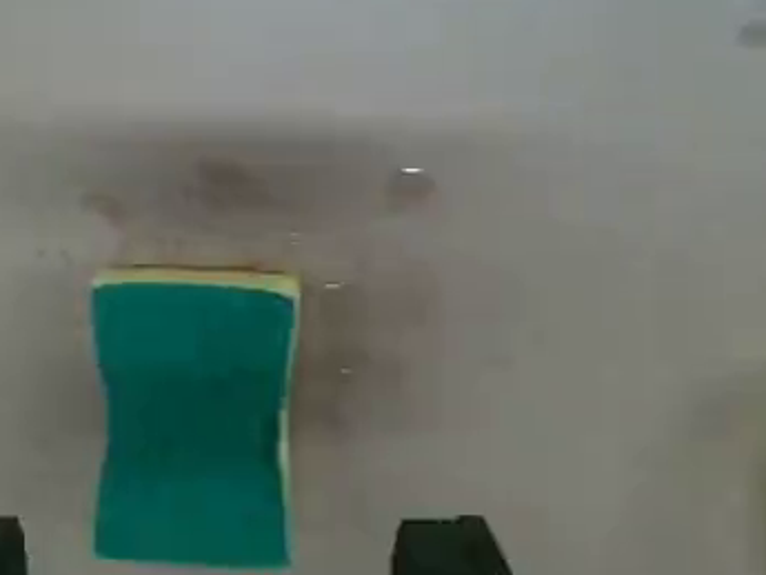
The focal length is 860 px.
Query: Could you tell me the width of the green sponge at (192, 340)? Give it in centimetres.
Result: 6.0cm
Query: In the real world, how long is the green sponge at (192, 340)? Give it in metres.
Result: 0.101m
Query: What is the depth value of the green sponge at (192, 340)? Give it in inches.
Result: 11.2in
